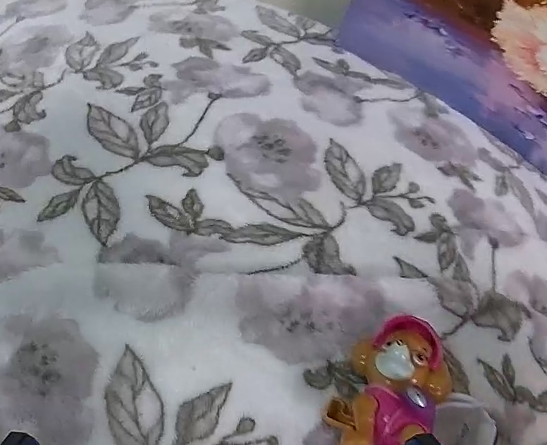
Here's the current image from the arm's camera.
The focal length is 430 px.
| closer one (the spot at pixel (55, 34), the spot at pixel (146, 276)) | The spot at pixel (146, 276). |
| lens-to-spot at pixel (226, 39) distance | 33.7 cm. |
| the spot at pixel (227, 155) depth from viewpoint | 26.0 cm. |
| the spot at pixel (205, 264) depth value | 21.3 cm. |
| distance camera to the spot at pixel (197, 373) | 18.1 cm. |
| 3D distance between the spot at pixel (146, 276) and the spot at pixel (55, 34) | 25.5 cm. |
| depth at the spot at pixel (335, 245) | 23.8 cm. |
